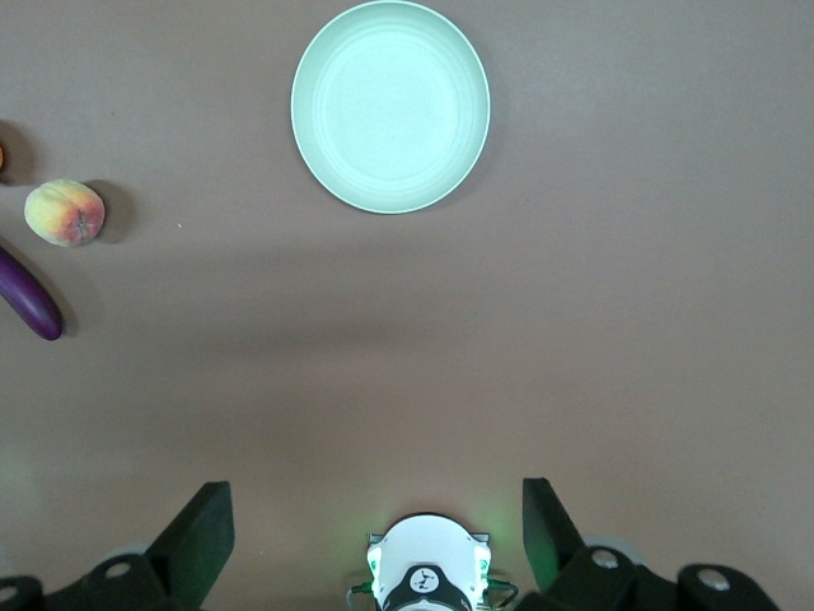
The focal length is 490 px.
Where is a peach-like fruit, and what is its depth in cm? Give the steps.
Position in the image: (64, 210)
Edge pixels: (50, 240), (78, 184)
Apparent size = sqrt((78 - 50)^2 + (240 - 184)^2) = 63 px
Real size ≈ 7.5 cm
Depth = focal length * real size / apparent size = 490 * 7.5 / 63 = 58.3 cm
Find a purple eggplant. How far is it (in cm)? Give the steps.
Position in the image: (20, 289)
Edge pixels: (12, 307), (38, 284)
Apparent size = sqrt((38 - 12)^2 + (307 - 284)^2) = 35 px
Real size ≈ 4.3 cm
Depth = focal length * real size / apparent size = 490 * 4.3 / 35 = 60.2 cm
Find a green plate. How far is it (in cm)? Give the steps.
Position in the image: (391, 89)
Edge pixels: (291, 106), (489, 106)
Apparent size = 489 - 291 = 198 px
Real size ≈ 22.4 cm
Depth = focal length * real size / apparent size = 490 * 22.4 / 198 = 55.4 cm
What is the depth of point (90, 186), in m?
0.618
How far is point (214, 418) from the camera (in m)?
0.712
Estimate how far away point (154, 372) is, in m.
0.694
